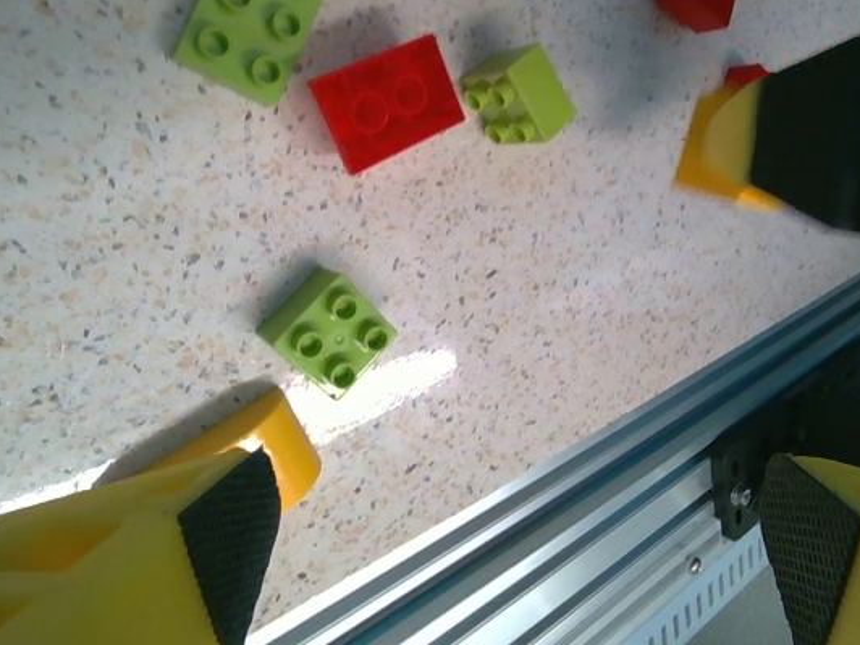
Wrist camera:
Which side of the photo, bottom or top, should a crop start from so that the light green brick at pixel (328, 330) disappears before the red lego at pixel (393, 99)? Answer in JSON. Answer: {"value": "bottom"}
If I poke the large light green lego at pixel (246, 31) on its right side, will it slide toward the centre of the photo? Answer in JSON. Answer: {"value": "no"}
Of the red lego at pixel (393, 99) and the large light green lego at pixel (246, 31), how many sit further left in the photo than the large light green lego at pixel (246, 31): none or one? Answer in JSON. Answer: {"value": "none"}
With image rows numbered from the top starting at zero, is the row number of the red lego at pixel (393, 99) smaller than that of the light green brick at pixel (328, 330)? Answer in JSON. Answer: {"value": "yes"}
